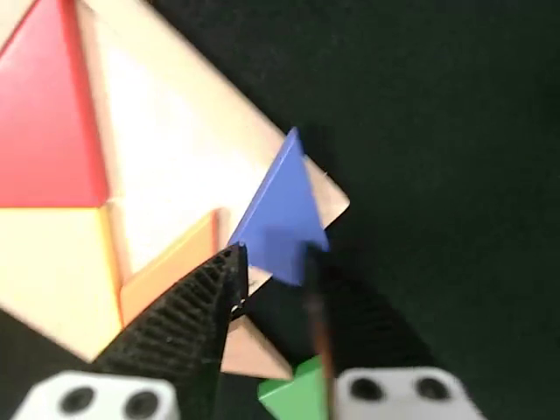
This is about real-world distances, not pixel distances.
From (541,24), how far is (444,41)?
0.03 meters

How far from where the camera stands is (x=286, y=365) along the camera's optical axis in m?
0.17

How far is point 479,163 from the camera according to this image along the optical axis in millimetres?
144

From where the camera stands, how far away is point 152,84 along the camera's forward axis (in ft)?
0.43

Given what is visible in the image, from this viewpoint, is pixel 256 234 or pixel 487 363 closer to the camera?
pixel 256 234

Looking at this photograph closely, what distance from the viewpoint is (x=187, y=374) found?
0.08m

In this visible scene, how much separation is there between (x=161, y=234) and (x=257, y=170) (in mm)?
44

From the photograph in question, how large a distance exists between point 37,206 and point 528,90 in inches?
6.82

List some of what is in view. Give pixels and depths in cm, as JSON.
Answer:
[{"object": "violet triangle", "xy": [283, 211], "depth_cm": 13.4}]

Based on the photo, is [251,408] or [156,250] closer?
[156,250]

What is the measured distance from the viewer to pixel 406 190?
14.7cm

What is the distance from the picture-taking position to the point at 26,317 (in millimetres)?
156

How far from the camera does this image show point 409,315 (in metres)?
0.17

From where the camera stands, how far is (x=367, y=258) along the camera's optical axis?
0.16 meters

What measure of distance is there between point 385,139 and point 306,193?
0.116ft

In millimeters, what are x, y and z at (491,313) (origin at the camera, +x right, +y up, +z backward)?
(91, -46, -169)

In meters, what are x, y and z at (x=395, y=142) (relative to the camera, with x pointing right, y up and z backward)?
(0.042, 0.022, -0.141)

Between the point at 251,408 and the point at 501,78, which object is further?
the point at 251,408
